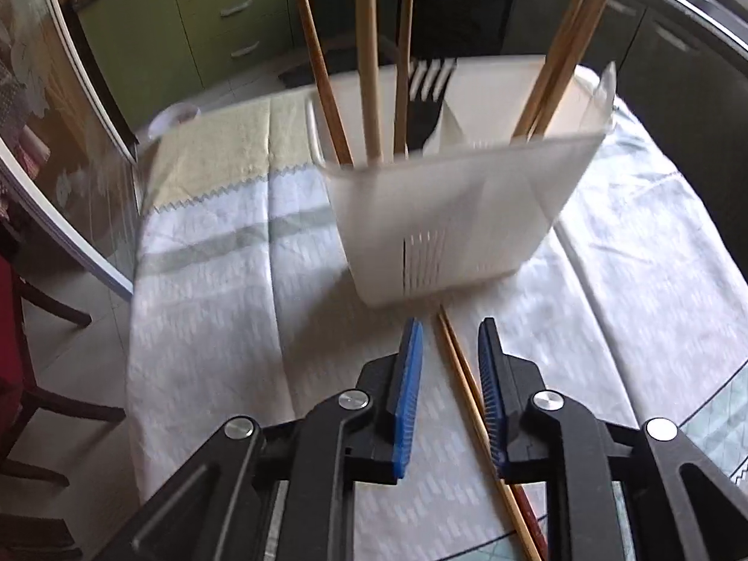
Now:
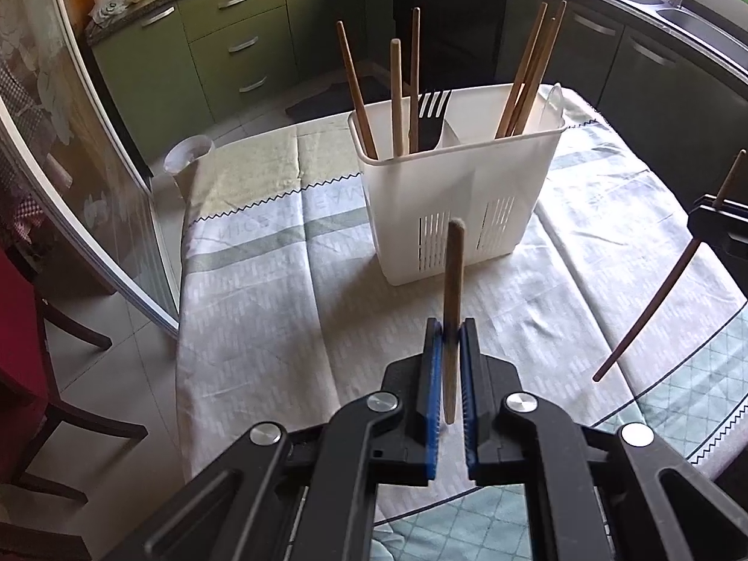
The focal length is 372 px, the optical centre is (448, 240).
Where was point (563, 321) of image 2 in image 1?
[575, 359]
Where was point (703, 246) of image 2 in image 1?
[731, 266]
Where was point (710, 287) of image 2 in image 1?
[736, 315]
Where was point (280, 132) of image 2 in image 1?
[251, 107]
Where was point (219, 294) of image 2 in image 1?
[169, 304]
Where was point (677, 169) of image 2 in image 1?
[691, 165]
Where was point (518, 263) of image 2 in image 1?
[526, 284]
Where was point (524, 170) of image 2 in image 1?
[550, 180]
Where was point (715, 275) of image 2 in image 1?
[742, 301]
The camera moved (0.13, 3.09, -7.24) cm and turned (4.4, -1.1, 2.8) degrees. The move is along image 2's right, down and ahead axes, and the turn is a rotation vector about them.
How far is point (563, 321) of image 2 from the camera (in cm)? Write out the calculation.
In image 1: (575, 359)
Lens distortion: too large to triangulate
Estimated depth ≈ 32.6 cm
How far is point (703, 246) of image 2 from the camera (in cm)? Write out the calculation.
In image 1: (731, 266)
Lens distortion: too large to triangulate
Estimated depth ≈ 39.1 cm
